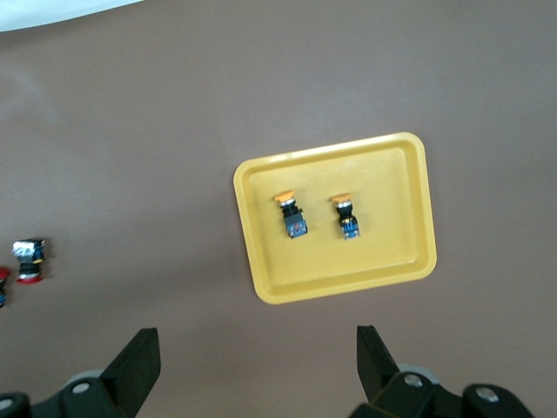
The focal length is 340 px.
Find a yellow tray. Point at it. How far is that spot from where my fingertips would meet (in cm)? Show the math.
Where the fingertips would meet: pixel (258, 333), depth ≈ 16.4 cm
Yellow tray: pixel (381, 169), depth ≈ 60.7 cm
Ahead = object depth - fingertip depth = 60.7 - 16.4 = 44.3 cm
Right of the fingertips ≈ 19.3 cm
Down from the fingertips ≈ -13.4 cm
Total distance = √(ahead² + right² + down²) = √(44.3² + 19.3² + (-13.4)²) = 50.1 cm
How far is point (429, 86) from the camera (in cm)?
58.5
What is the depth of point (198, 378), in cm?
66.4
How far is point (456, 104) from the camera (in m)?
0.59
